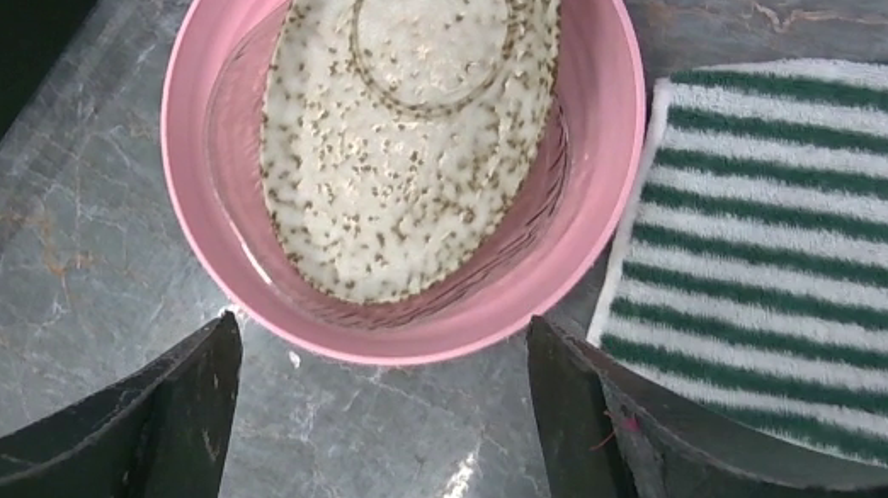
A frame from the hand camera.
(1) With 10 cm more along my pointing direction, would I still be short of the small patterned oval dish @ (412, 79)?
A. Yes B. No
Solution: A
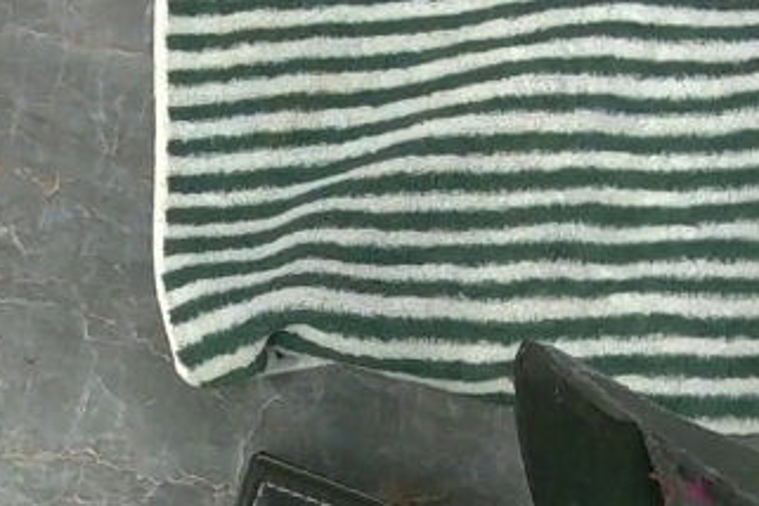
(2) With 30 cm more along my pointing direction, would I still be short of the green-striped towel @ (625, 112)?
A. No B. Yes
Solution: A
